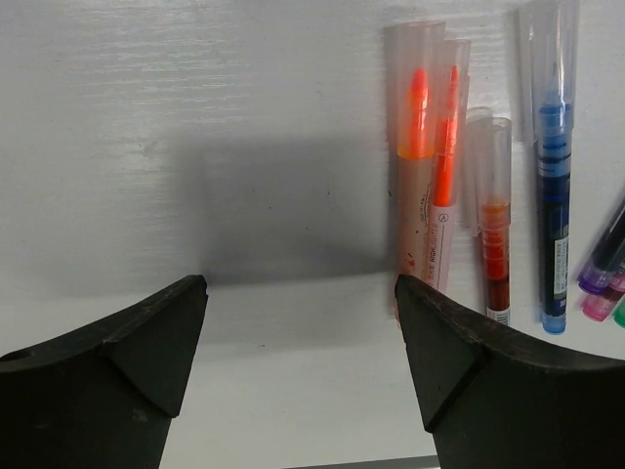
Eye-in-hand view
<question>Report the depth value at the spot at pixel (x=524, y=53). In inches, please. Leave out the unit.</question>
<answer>4.6</answer>
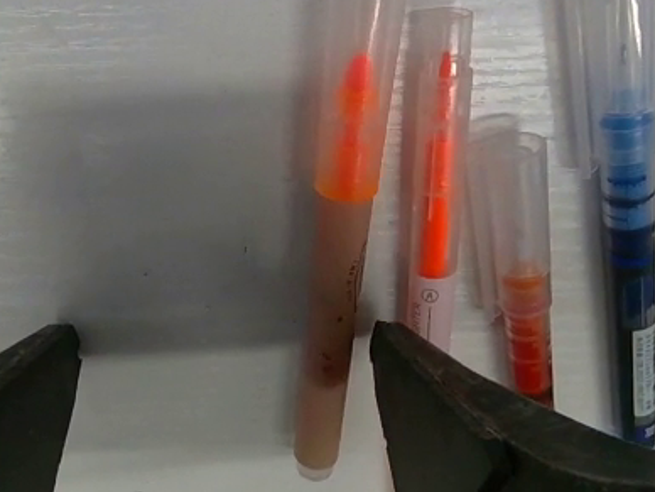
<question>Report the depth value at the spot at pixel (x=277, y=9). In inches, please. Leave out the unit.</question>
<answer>4.5</answer>
